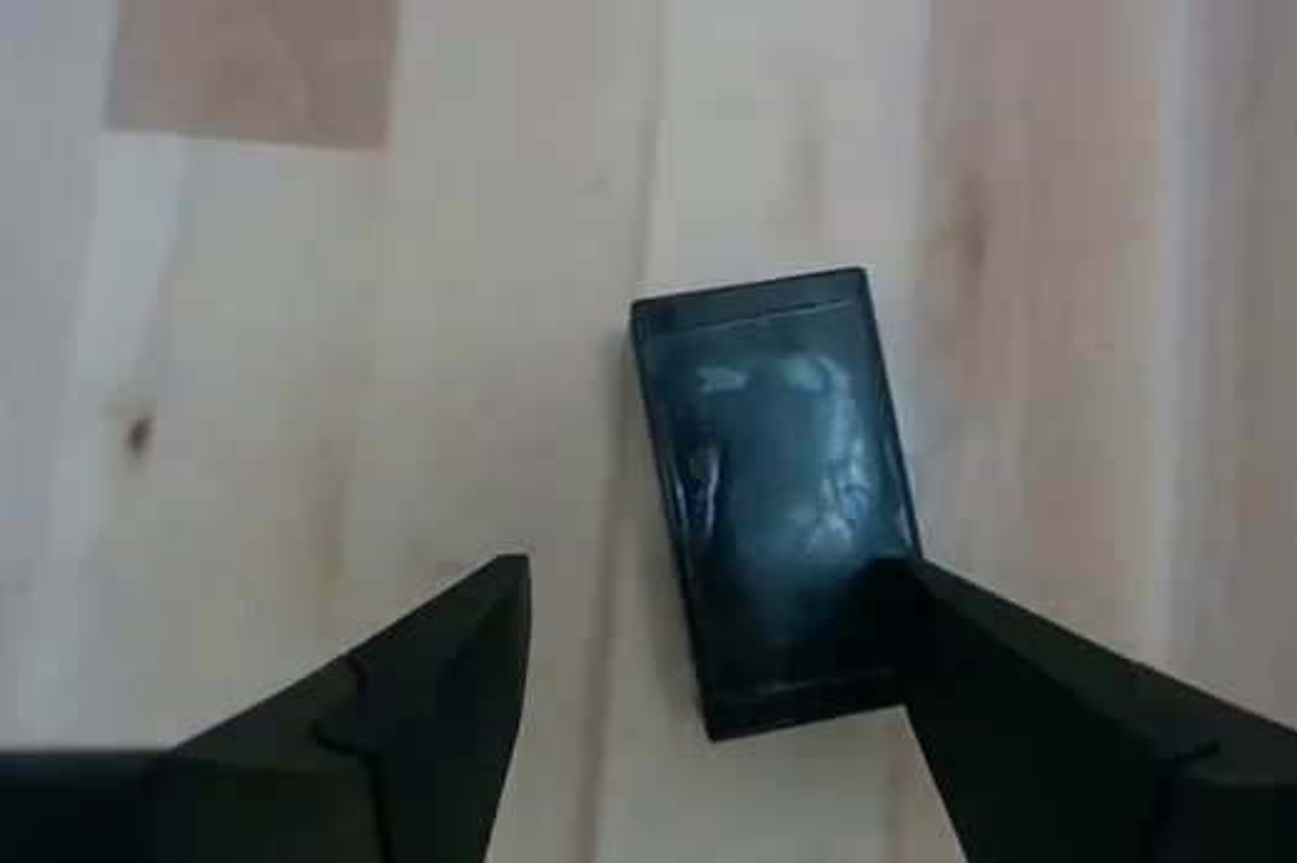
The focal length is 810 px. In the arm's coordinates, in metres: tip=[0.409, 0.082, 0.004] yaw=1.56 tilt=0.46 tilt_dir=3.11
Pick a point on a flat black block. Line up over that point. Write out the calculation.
Flat black block: pixel (784, 502)
Spot straight below the gripper: (715, 589)
Error right in the image ≈ 0.008 m
Error up in the image ≈ 0.011 m
Image right, in the arm's axes = (cos(yaw), sin(yaw)) = (cos(1.56), sin(1.56)) = (0.011, 1.000)
Image up, in the arm's axes = (-sin(yaw), cos(yaw)) = (-1.000, 0.011)
Move = error right × image right + error up × image up = 0.008 × (0.011, 1.000) + 0.011 × (-1.000, 0.011) = (-0.011, 0.008) m
Target = tip + move = (0.409, 0.082) + (-0.011, 0.008) = (0.398, 0.090) m
Length of the move = √((-0.011)² + 0.008²) = 0.014 m
Lined up already (within 0.02 m)? 0.014 < 0.02, so yes
